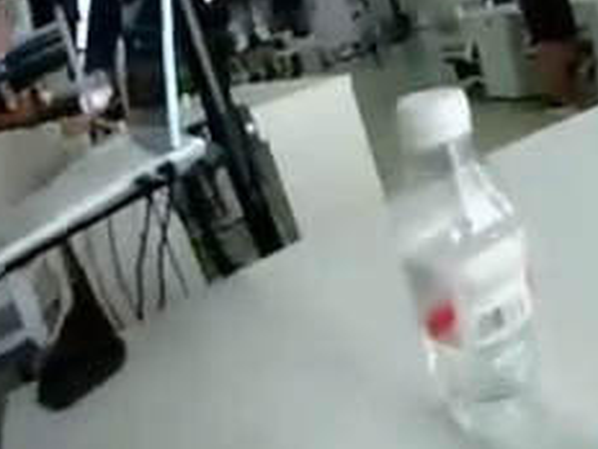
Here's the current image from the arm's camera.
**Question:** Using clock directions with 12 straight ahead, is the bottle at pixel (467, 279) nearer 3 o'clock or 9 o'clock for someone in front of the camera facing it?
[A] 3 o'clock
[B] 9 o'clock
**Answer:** B

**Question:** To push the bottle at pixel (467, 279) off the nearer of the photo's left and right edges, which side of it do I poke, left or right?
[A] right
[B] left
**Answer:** B

